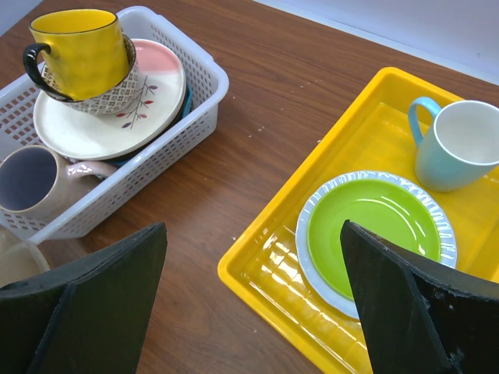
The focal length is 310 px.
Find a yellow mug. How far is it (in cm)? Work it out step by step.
Position in the image: (80, 44)
Edge pixels: (24, 65), (123, 43)
Span in pixels = √((123 − 24)² + (65 − 43)²) = 101 px
Actual span ≈ 9.8 cm
Distance from the camera = focal length × actual span ÷ span in pixels = 310 × 9.8 ÷ 101 = 30.1 cm
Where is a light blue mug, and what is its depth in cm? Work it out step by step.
Position in the image: (470, 125)
Edge pixels: (453, 103), (453, 189)
Span in pixels = 189 − 103 = 86 px
Actual span ≈ 10.5 cm
Distance from the camera = focal length × actual span ÷ span in pixels = 310 × 10.5 ÷ 86 = 37.8 cm
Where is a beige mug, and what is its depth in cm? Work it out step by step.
Position in the image: (40, 185)
Edge pixels: (43, 221), (61, 157)
Span in pixels = √((61 − 43)² + (221 − 157)²) = 66 px
Actual span ≈ 8.0 cm
Distance from the camera = focal length × actual span ÷ span in pixels = 310 × 8.0 ÷ 66 = 37.6 cm
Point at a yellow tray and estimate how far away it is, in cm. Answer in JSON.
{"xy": [369, 139], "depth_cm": 45.3}
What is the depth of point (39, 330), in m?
0.06
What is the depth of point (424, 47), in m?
0.52
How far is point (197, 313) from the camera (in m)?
0.40
